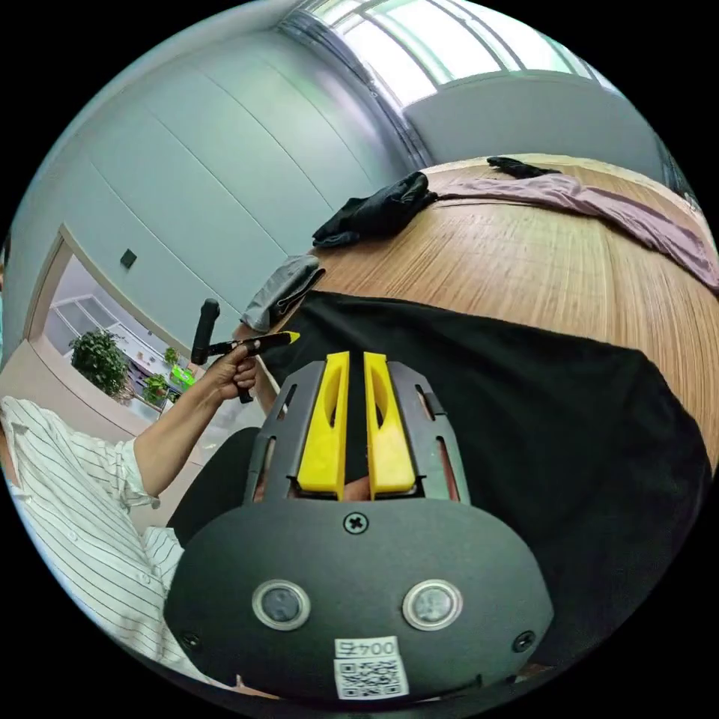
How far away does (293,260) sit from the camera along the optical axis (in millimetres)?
897

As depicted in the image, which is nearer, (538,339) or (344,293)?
(538,339)

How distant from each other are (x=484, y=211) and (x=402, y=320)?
0.502m

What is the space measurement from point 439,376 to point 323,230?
0.964 meters

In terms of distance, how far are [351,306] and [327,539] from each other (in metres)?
0.494

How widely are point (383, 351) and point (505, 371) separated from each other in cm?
20.5

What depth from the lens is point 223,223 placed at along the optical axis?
1.242m

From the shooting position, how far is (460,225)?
49.6 centimetres

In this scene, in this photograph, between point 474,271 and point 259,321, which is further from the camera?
point 259,321

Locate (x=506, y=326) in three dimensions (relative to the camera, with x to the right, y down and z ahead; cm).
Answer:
(21.5, -5.4, 25.8)

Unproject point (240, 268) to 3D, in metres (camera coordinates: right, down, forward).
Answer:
(-1.007, -0.801, 1.474)

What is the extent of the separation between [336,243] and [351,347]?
0.709 metres

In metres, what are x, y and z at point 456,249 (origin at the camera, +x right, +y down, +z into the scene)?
(0.244, -0.290, 0.447)

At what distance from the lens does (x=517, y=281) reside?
304 mm

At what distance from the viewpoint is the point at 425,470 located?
6.1cm

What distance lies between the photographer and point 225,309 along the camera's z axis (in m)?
1.533

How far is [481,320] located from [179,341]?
205.2 cm

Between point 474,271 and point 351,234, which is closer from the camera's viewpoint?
point 474,271

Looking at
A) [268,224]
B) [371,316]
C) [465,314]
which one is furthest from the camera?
[268,224]

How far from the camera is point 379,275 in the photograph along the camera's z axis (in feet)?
1.835

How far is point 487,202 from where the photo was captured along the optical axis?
491mm

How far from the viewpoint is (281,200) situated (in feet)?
4.616

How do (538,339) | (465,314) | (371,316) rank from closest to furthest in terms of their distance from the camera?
(538,339) → (465,314) → (371,316)
